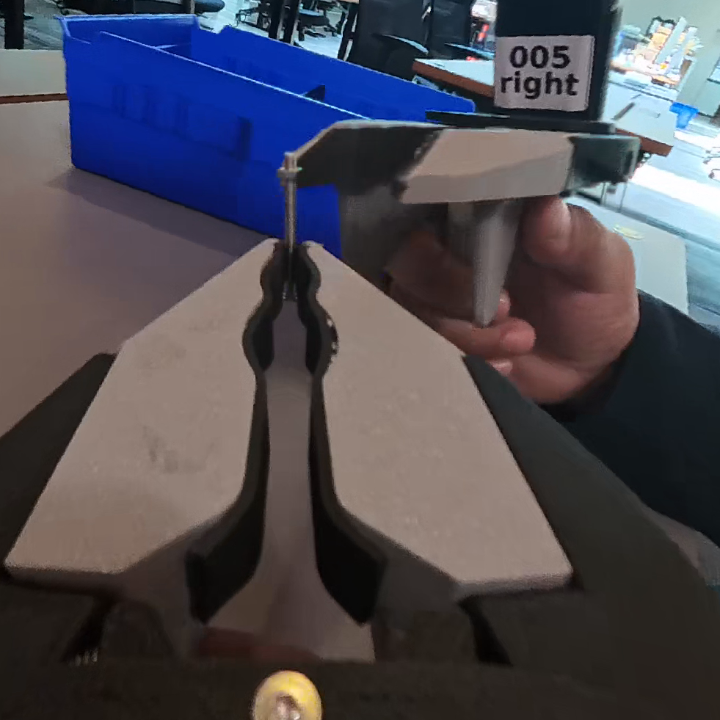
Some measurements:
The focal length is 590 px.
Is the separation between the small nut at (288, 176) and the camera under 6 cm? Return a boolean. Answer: false
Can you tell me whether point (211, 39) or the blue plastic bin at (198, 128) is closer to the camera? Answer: blue plastic bin at (198, 128)
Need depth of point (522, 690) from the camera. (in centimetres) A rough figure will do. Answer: 6
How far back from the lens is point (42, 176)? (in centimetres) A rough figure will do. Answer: 38
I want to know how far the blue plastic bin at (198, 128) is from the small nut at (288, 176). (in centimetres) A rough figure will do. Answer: 27
